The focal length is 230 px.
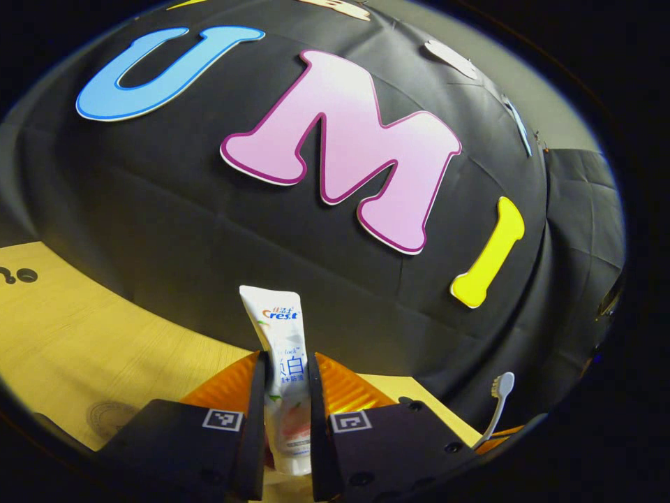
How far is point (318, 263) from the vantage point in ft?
1.111

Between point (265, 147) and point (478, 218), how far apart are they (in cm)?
45.5

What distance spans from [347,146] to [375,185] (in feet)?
0.258

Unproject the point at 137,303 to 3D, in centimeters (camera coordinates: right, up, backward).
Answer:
(-38.0, -11.8, -29.8)

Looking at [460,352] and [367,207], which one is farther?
[460,352]

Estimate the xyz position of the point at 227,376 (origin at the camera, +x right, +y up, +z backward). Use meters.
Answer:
(-0.052, -0.074, -0.089)

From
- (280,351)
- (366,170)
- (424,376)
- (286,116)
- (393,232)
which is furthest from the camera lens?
(424,376)

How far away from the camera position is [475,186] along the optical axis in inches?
15.83

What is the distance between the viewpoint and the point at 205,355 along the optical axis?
29.5cm

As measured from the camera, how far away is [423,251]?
0.394 metres

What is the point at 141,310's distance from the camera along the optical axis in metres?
0.297

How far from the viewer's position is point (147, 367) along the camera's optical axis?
0.597 feet

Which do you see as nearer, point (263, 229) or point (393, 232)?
point (263, 229)

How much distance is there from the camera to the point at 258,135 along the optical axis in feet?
0.814

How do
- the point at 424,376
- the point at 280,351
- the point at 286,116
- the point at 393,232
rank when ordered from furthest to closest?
1. the point at 424,376
2. the point at 393,232
3. the point at 286,116
4. the point at 280,351

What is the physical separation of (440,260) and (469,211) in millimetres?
140

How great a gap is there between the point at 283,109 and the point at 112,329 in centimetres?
46.3

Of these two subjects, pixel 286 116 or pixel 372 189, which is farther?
pixel 372 189

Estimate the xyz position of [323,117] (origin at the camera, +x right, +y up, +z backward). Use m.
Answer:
(-0.006, 0.217, -0.268)

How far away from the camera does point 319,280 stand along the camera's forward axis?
35.0 cm

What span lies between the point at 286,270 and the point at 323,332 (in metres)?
0.164

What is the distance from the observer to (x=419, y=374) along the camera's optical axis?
0.571m

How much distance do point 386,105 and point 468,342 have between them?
0.753 meters
